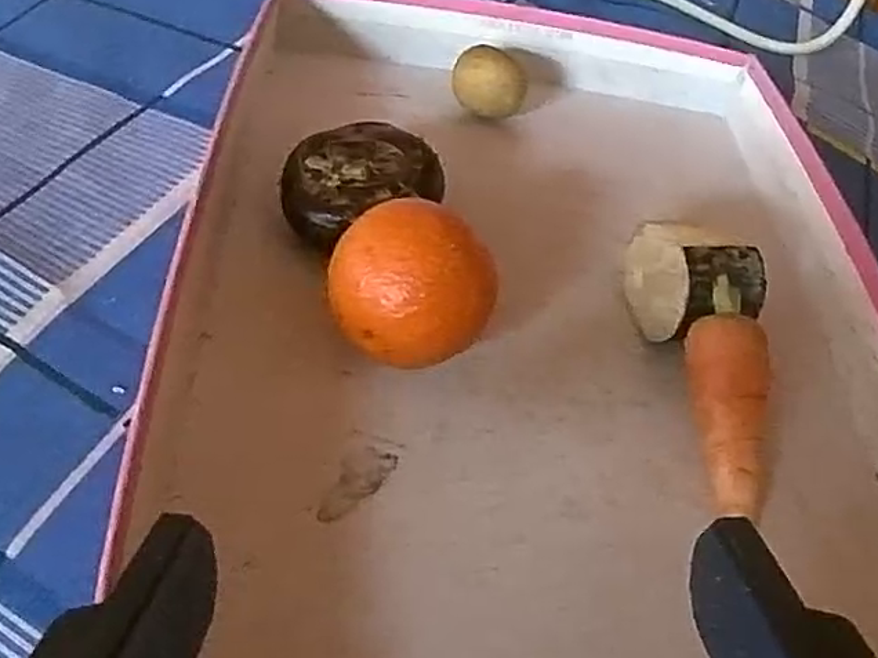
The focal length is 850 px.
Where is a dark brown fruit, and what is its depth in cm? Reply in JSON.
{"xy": [345, 170], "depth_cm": 22.3}
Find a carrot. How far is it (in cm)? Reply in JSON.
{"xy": [729, 357], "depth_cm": 19.6}
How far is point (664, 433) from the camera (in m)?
0.208
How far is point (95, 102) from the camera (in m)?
0.271
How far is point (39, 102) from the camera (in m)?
0.267
